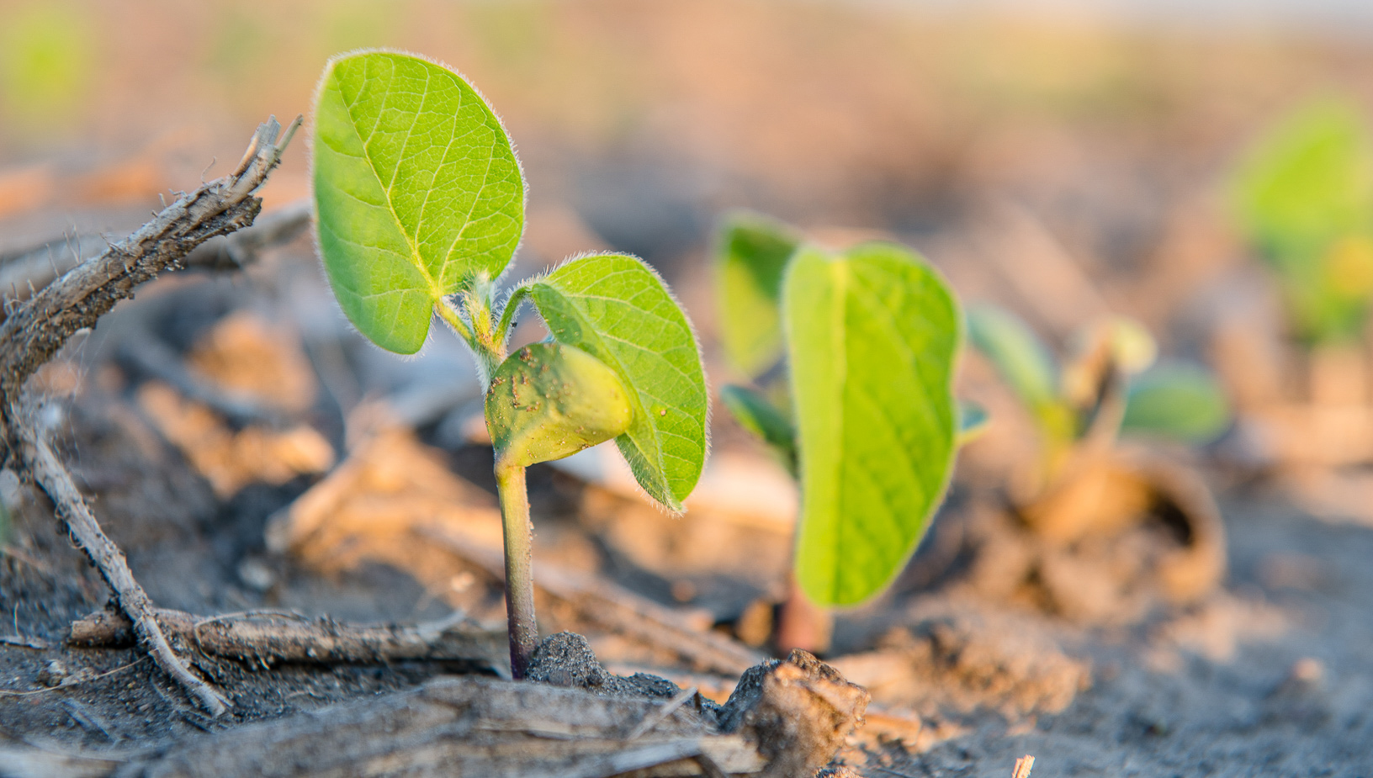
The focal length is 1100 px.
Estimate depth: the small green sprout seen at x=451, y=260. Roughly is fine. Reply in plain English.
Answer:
The depth of the small green sprout seen at x=451, y=260 is 104 mm.
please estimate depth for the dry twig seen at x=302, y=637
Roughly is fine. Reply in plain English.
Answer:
The distance between the lens and the dry twig seen at x=302, y=637 is 111 mm.
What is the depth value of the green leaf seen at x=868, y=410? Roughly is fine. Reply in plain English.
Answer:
Along the camera's viewing axis, the green leaf seen at x=868, y=410 is 120 mm out.
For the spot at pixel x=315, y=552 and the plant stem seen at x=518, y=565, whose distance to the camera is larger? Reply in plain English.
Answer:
When the spot at pixel x=315, y=552 and the plant stem seen at x=518, y=565 are compared by camera distance, the farther is the spot at pixel x=315, y=552.
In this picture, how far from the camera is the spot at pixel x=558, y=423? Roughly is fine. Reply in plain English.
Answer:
The camera sees the spot at pixel x=558, y=423 at a depth of 98 mm.
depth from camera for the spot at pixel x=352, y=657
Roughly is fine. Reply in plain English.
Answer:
The distance from the camera to the spot at pixel x=352, y=657 is 113 mm.
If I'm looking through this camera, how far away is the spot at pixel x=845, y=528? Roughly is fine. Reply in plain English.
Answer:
The spot at pixel x=845, y=528 lies at roughly 120 mm from the camera.
